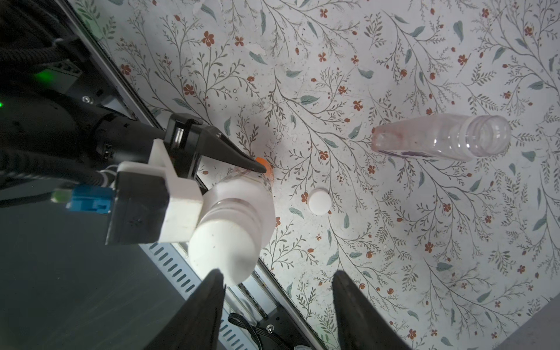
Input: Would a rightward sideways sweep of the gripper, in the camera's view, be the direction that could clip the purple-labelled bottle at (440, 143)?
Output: yes
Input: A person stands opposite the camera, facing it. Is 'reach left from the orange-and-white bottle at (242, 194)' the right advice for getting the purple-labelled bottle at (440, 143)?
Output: yes
